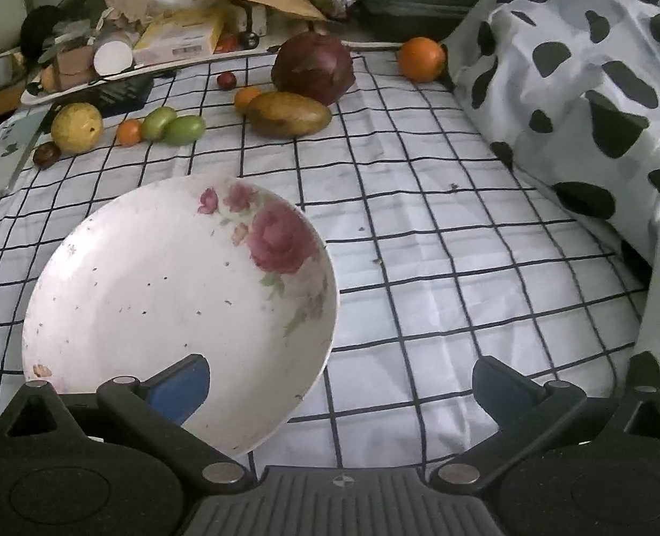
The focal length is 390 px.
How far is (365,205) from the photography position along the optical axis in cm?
29.4

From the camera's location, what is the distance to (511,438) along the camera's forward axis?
6.5cm

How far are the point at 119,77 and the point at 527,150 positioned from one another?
468 mm

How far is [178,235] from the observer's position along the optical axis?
0.884 feet

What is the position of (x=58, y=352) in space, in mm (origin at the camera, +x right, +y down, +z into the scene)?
(-171, 54, 207)

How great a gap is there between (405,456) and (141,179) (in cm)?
29.8

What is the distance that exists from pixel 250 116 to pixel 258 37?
199mm

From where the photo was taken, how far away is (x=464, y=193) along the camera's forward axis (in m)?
0.303

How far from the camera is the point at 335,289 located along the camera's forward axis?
0.214 meters

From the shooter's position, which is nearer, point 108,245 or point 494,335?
point 494,335

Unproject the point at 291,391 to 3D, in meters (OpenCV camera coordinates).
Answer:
(-0.019, 0.060, 0.191)

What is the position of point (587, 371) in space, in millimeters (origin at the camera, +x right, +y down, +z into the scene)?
(164, 67, 214)

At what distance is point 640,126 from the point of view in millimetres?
233

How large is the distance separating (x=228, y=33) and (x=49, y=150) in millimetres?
289

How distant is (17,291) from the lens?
0.249 metres

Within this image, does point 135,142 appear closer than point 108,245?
No

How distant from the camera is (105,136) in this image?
0.362 m

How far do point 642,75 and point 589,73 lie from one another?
8.3cm

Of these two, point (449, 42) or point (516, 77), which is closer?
point (516, 77)

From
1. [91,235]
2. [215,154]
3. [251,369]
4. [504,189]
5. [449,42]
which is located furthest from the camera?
[449,42]

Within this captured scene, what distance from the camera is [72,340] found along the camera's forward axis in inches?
8.61

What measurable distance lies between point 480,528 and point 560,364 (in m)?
0.216

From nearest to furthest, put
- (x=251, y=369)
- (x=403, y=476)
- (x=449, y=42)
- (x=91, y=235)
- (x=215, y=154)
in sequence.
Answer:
1. (x=403, y=476)
2. (x=251, y=369)
3. (x=91, y=235)
4. (x=215, y=154)
5. (x=449, y=42)
